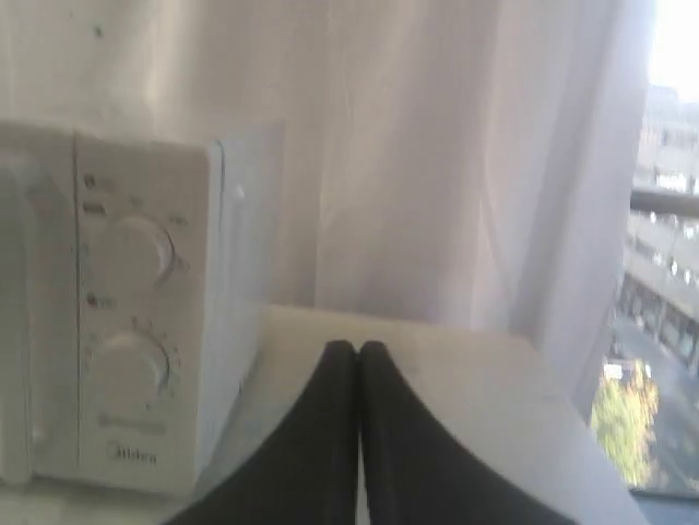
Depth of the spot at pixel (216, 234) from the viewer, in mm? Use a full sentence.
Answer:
The z-distance from the camera to the spot at pixel (216, 234) is 355 millimetres.
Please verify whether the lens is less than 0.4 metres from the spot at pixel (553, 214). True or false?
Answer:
false
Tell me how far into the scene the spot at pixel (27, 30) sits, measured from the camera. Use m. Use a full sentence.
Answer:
The distance between the lens and the spot at pixel (27, 30) is 0.730 metres.
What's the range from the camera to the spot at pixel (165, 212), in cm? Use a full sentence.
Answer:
Measured from the camera, the spot at pixel (165, 212) is 32.9 centimetres away.
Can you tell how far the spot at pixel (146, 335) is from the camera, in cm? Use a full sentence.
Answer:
The spot at pixel (146, 335) sits 35.6 centimetres from the camera.
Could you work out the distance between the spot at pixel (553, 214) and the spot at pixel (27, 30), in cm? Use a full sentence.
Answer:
The distance separating the spot at pixel (553, 214) and the spot at pixel (27, 30) is roughly 76.9 centimetres.
